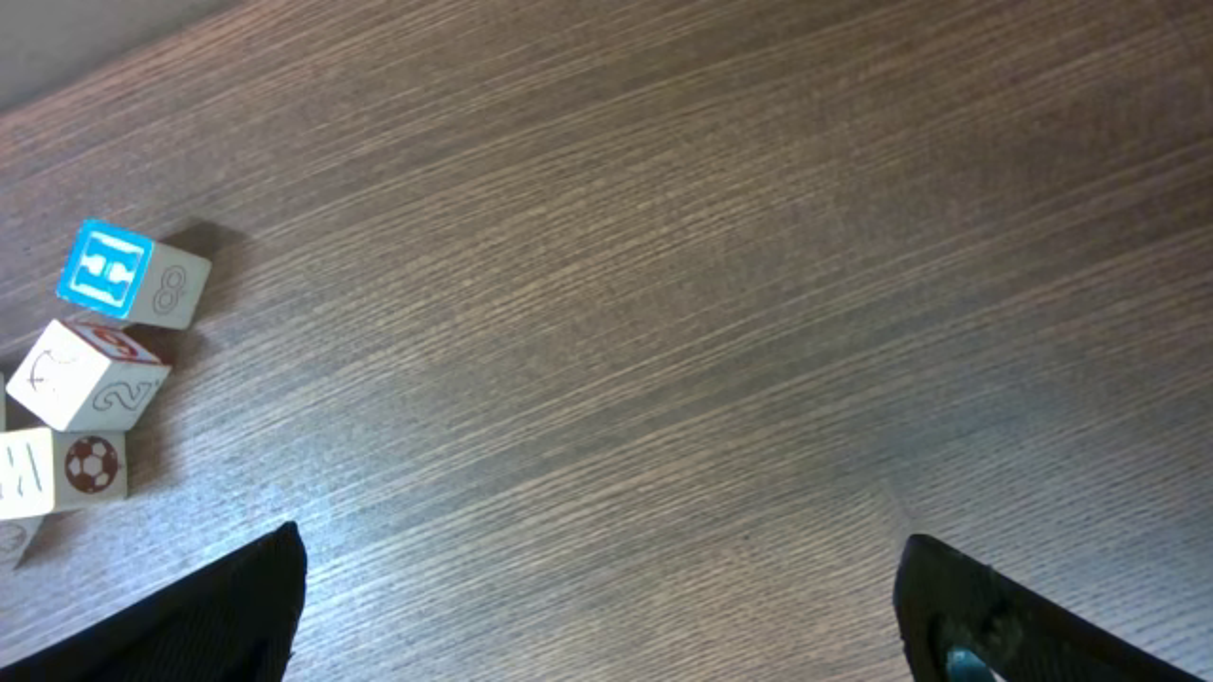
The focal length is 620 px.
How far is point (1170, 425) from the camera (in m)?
0.210
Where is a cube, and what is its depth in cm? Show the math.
Location: (133, 277)
Edges: (119, 318), (148, 239)
Size in pixels = √((148 − 119)² + (318 − 239)²) = 84 px
Real size ≈ 2.9 cm
Depth = focal length × real size / size in pixels = 620 × 2.9 / 84 = 21.4 cm
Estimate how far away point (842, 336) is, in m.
0.223
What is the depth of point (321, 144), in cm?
24.8
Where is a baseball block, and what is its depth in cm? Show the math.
Location: (61, 466)
Edges: (63, 432), (63, 510)
Size in pixels = 510 − 432 = 78 px
Real size ≈ 2.7 cm
Depth = focal length × real size / size in pixels = 620 × 2.7 / 78 = 21.5 cm
